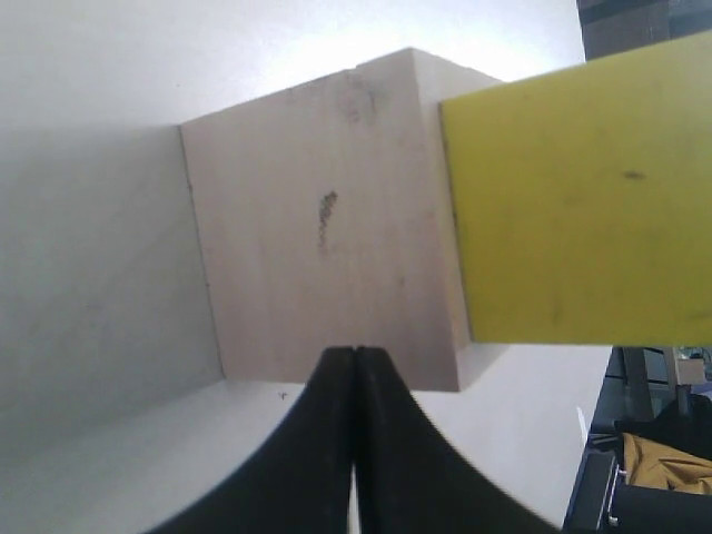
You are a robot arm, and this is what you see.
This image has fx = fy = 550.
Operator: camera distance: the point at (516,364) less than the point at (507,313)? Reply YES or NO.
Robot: NO
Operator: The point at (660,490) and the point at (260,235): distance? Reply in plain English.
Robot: The distance is about 521 mm.
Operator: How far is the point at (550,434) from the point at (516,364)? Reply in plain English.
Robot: Roughly 94 mm.
